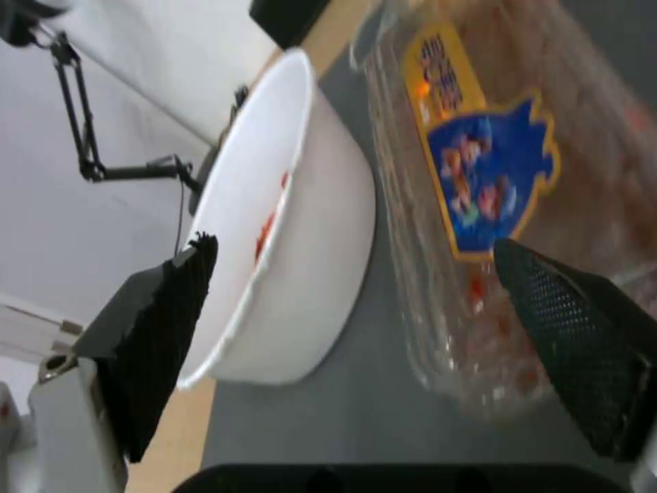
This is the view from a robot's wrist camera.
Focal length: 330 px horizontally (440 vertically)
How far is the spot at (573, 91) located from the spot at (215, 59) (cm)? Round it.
78

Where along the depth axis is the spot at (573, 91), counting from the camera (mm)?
183

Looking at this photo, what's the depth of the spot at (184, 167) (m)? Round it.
0.80

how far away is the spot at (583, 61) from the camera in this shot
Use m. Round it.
0.19

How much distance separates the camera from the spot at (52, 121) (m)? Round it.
0.89

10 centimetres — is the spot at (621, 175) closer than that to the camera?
No

